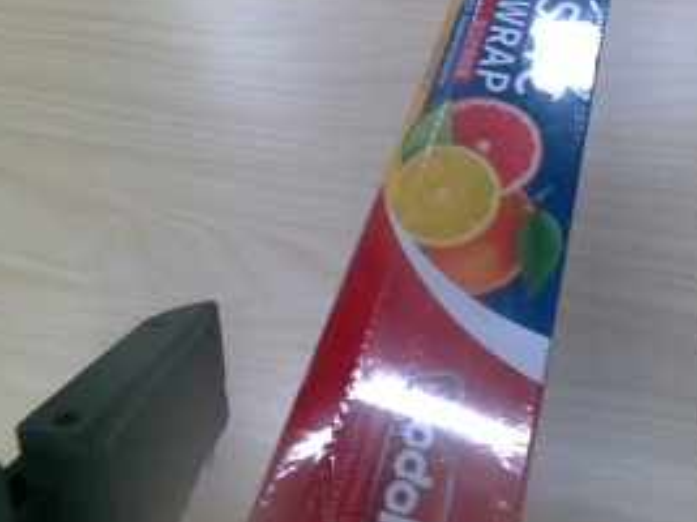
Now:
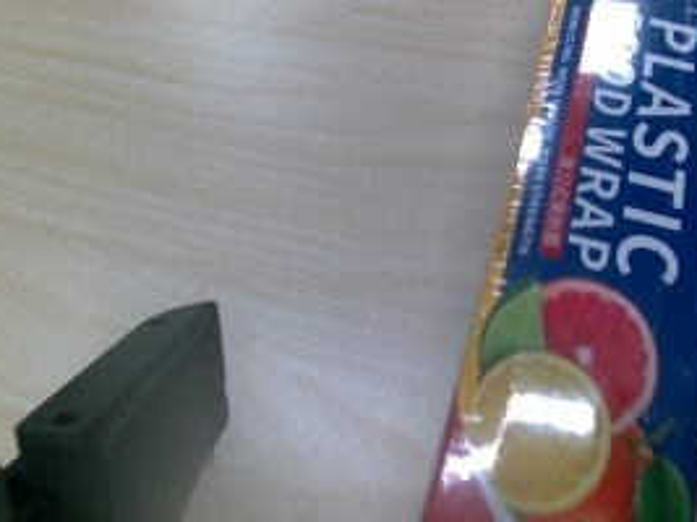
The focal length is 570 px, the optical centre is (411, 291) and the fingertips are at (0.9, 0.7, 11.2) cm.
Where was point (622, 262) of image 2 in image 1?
[519, 86]
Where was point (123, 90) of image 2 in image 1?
[138, 38]
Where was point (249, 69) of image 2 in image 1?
[244, 18]
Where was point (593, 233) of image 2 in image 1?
[497, 68]
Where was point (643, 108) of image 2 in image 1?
out of view
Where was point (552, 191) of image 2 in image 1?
[466, 42]
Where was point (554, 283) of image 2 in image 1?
[463, 100]
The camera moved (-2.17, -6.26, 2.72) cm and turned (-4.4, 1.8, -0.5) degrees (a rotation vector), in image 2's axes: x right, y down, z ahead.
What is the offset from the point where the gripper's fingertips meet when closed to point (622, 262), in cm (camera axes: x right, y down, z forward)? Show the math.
Match in image 1: (519, 86)
Lens distortion: small
Corrected for the turn = (519, 86) rotated by (4.4, -1.8, 0.5) degrees = (506, 37)
Parallax in y = 37 − 262 = -225 px
Pixels from centre = 37 − 291 = -254 px
Depth = (focal length × move down − pixels from centre × move ahead) / parallax = (570 × (-6.26) − (-254) × 2.72) / (-225) = (-3568.2 − (-690.88)) / (-225) = -2877.32 / (-225) = 12.8 cm
Right of the camera = (x − centre x) × depth / focal length = (622 − 411) × 12.8 / 570 = 4.7 cm
Down from the camera = (y − centre y) × depth / focal length = (262 − 291) × 12.8 / 570 = -0.7 cm
Offset = (right, down, depth) − fingertips = (4.7, -0.7, 12.8) − (0.9, 0.7, 11.2) = (3.8, -1.4, 1.6) cm
Between the fingers? no
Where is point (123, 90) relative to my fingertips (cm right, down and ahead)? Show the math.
Match in image 1: (138, 38)
Lens distortion: small
Corrected for the turn = (138, 38) rotated by (4.4, -1.8, 0.5) degrees = (107, -24)
Parallax in y = -24 − 90 = -114 px
Pixels from centre = -24 − 291 = -315 px
Depth = (focal length × move down − pixels from centre × move ahead) / parallax = (570 × (-6.26) − (-315) × 2.72) / (-114) = (-3568.2 − (-856.8)) / (-114) = -2711.4 / (-114) = 23.8 cm
Right of the camera = (x − centre x) × depth / focal length = (123 − 411) × 23.8 / 570 = -12.0 cm
Down from the camera = (y − centre y) × depth / focal length = (90 − 291) × 23.8 / 570 = -8.4 cm
Offset = (right, down, depth) − fingertips = (-12.0, -8.4, 23.8) − (0.9, 0.7, 11.2) = (-12.9, -9.1, 12.6) cm
Between the fingers? no
